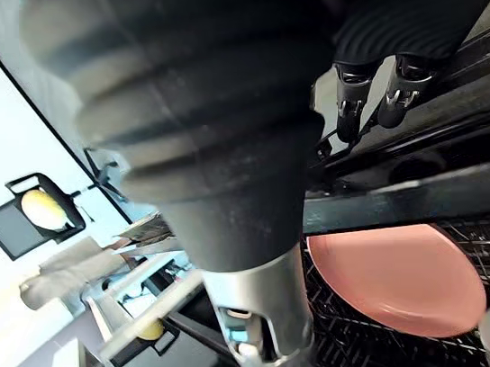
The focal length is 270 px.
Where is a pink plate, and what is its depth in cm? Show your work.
Pixel: (403, 275)
Opposite edges: (334, 291), (477, 276)
Apparent size = sqrt((477 - 334)**2 + (291 - 276)**2) = 144 px
Actual size ~ 18.0 cm
Depth = focal length * actual size / apparent size = 270 * 18.0 / 144 = 33.8 cm
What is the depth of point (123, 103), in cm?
4.5
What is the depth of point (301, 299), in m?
0.070
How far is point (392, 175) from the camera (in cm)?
8.1
